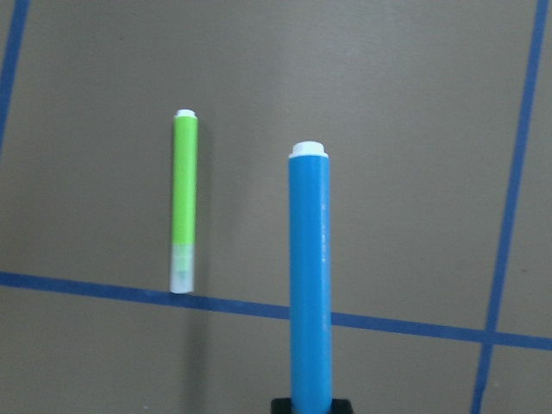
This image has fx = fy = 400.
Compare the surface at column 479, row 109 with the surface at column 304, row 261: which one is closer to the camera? the surface at column 304, row 261
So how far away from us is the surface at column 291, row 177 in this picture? 14.6cm
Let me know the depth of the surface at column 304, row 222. 14.1cm
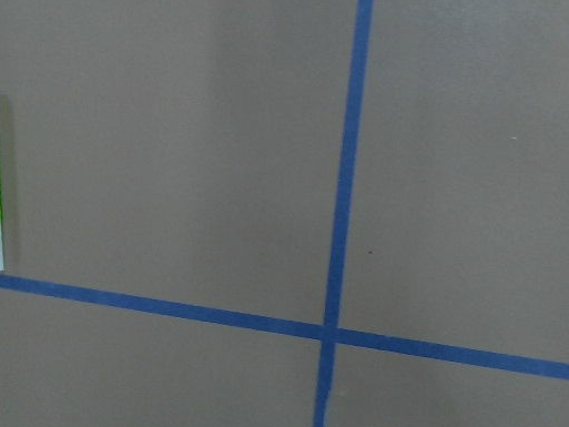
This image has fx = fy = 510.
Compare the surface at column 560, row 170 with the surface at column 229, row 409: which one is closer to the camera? the surface at column 560, row 170
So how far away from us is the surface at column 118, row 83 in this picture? 36.2cm
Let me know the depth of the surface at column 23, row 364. 38.7cm
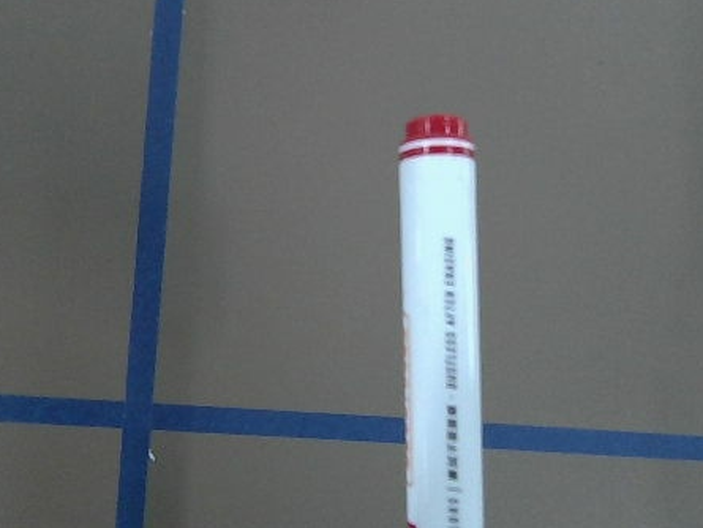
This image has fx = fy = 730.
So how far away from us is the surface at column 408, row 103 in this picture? 27.8cm
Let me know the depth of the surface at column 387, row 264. 27.7cm
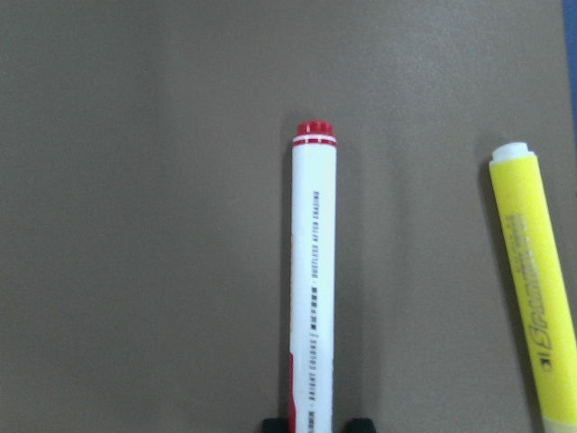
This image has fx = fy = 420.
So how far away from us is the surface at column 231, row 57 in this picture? 15.8cm
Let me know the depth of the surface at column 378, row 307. 15.3cm
